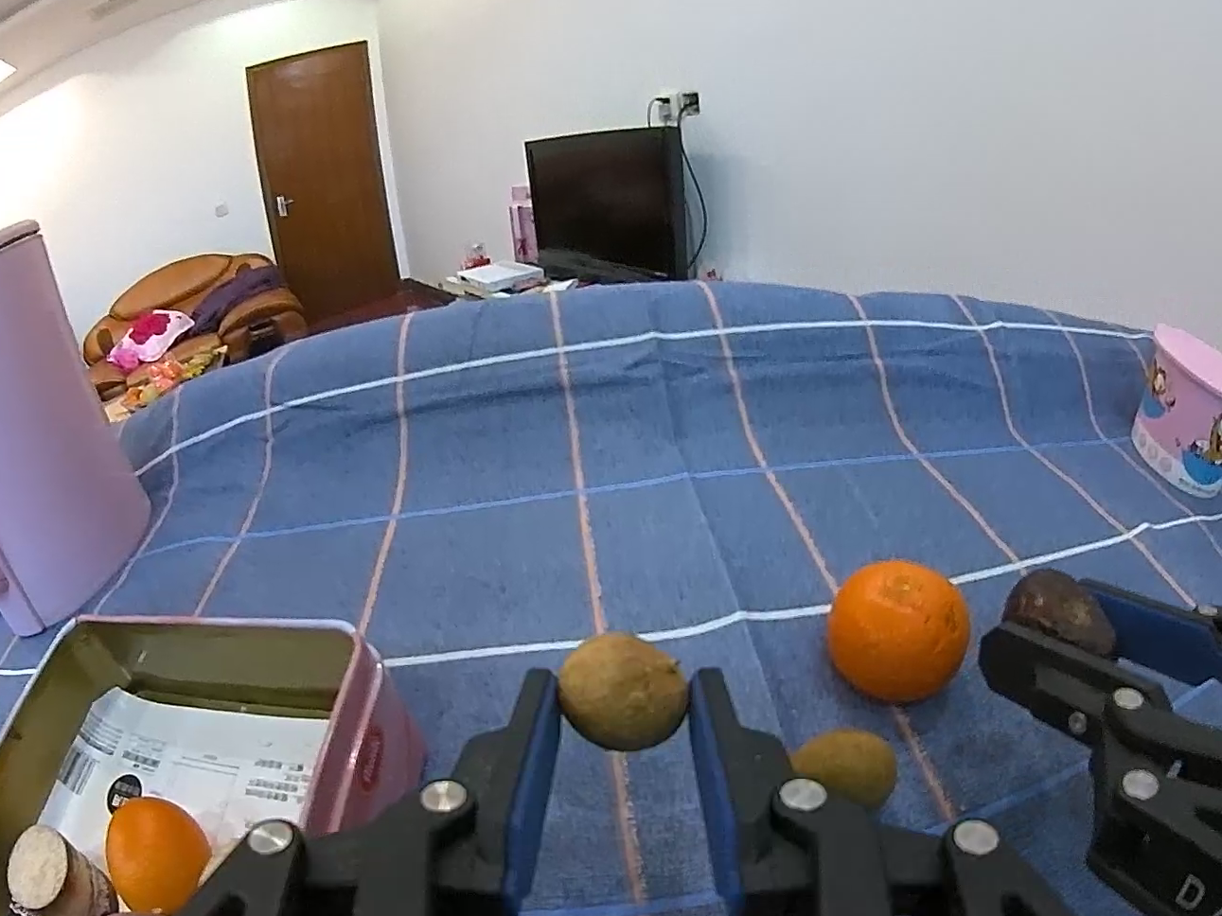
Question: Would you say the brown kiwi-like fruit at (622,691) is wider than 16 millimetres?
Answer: yes

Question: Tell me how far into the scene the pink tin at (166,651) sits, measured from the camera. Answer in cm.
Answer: 15 centimetres

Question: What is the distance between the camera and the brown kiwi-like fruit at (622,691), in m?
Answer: 0.11 metres

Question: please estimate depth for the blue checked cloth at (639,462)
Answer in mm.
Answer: 277 millimetres

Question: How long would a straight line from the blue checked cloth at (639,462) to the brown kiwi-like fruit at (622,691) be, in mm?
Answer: 179 millimetres

